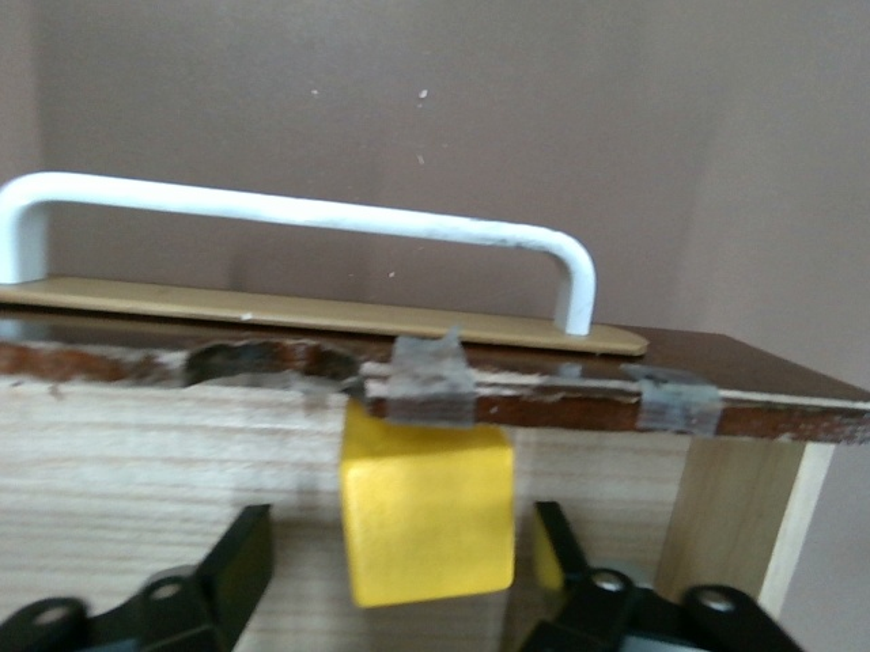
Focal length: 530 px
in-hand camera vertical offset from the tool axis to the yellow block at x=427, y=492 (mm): up by 19
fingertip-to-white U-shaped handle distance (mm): 136
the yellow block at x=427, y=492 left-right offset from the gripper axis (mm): right by 8
